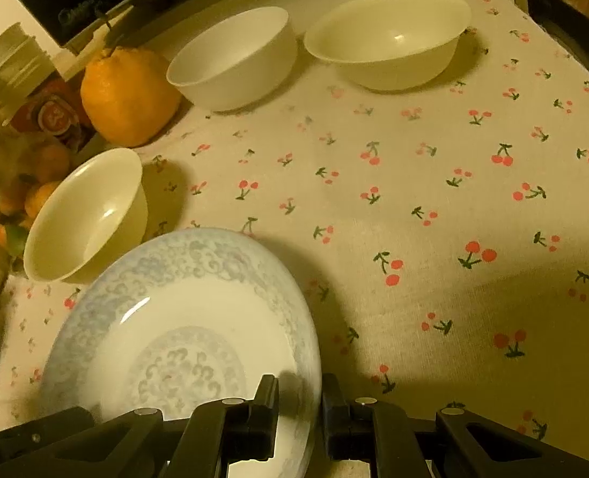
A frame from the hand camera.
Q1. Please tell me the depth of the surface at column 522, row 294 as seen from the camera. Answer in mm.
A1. Close to 150 millimetres.

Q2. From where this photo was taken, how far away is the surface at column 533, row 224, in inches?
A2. Its depth is about 6.5 inches.

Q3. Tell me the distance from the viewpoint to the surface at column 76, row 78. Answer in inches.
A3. I'd say 15.2 inches.

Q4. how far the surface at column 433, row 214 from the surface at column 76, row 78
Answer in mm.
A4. Roughly 413 millimetres in a straight line.

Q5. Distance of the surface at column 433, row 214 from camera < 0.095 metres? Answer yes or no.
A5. No.

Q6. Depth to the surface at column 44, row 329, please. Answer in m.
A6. 0.270 metres from the camera.

